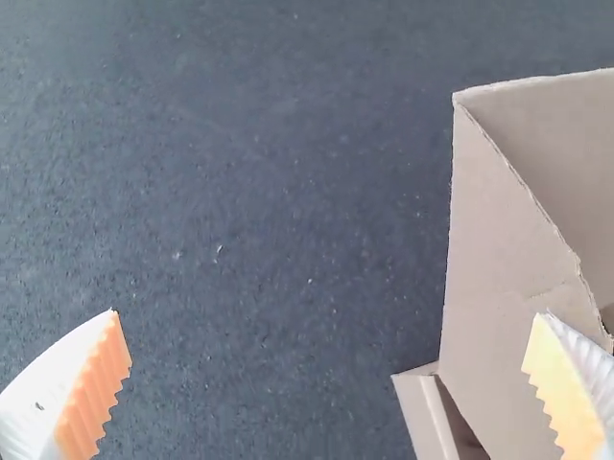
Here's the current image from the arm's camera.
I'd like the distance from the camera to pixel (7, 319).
0.284 meters
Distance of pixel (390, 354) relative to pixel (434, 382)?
0.091 meters
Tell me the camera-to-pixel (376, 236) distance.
0.310 meters
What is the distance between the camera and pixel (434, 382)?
0.203 meters
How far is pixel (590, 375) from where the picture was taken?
0.096 meters
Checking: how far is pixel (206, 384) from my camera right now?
0.284 meters
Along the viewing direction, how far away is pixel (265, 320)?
0.295 meters
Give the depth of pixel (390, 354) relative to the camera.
0.293 meters
